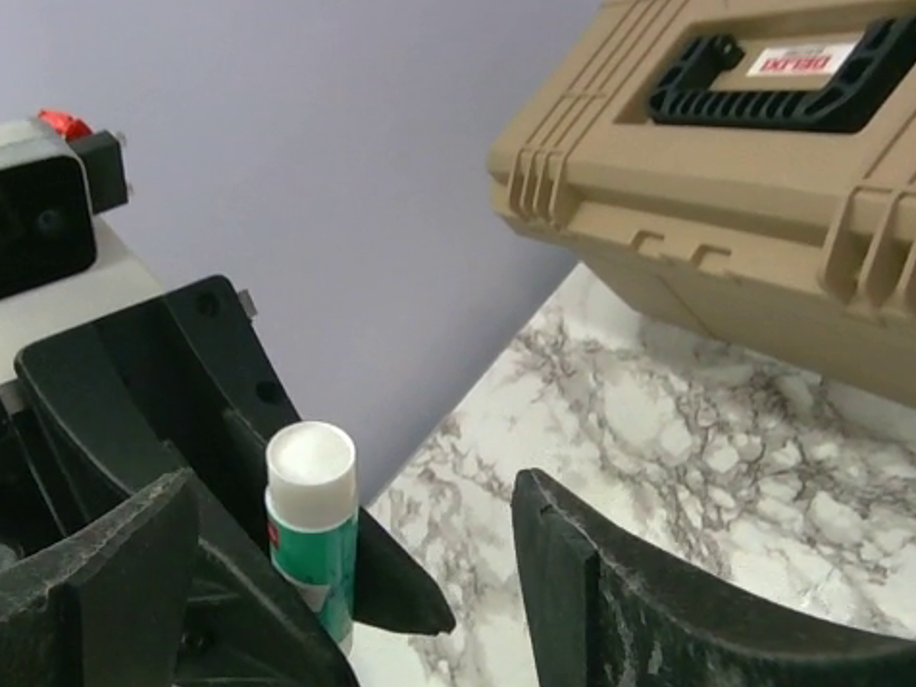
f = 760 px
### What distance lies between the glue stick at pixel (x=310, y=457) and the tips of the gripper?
1.0 centimetres

